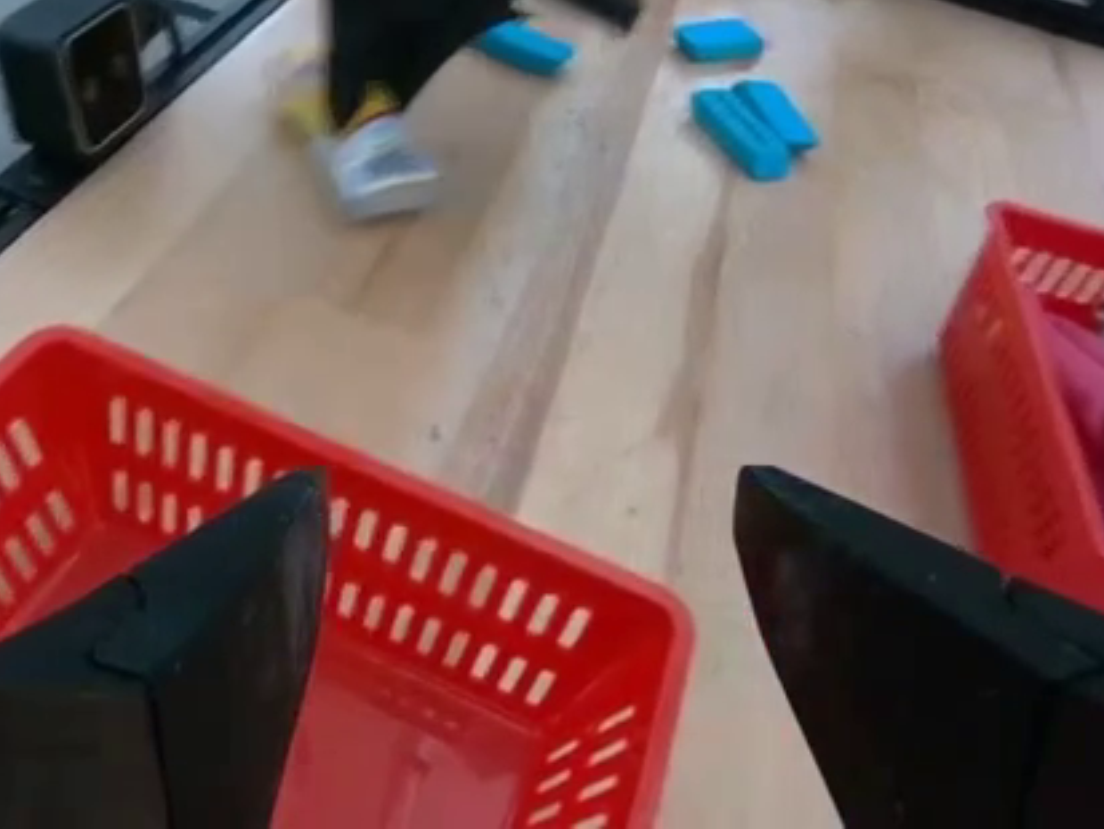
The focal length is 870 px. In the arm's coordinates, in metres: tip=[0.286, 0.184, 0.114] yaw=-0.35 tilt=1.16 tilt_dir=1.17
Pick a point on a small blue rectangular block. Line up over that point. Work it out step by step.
Small blue rectangular block: at (760, 94)
Going straight down, the gripper lands at: (430, 807)
Error right in the picture ≈ 0.153 m
Error up in the picture ≈ 0.321 m
Picture right, in the arm's axes = (cos(yaw), sin(yaw)) = (cos(-0.35), sin(-0.35)) = (0.939, -0.343)
Picture up, in the arm's axes = (-sin(yaw), cos(yaw)) = (0.343, 0.939)
Move = error right · picture right + error up · picture up = 0.153 · (0.939, -0.343) + 0.321 · (0.343, 0.939) = (0.254, 0.249) m
Goal = tip + move = (0.286, 0.184) + (0.254, 0.249) = (0.540, 0.433) m
Distance to move = √(0.254² + 0.249²) = 0.356 m
Lined up to begin with (within 0.02 m)? 0.356 ≥ 0.02, so no
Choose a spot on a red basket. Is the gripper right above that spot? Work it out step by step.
Red basket: at (1059, 266)
Going straight down, the gripper lands at: (430, 807)
Error right in the picture ≈ 0.213 m
Error up in the picture ≈ 0.169 m
Picture right, in the arm's axes = (cos(yaw), sin(yaw)) = (cos(-0.35), sin(-0.35)) = (0.939, -0.343)
Picture up, in the arm's axes = (-sin(yaw), cos(yaw)) = (0.343, 0.939)
Move = error right · picture right + error up · picture up = 0.213 · (0.939, -0.343) + 0.169 · (0.343, 0.939) = (0.258, 0.086) m
Goal = tip + move = (0.286, 0.184) + (0.258, 0.086) = (0.544, 0.270) m
Distance to move = √(0.258² + 0.086²) = 0.272 m
Lined up (within 0.02 m)? 0.272 ≥ 0.02, so no
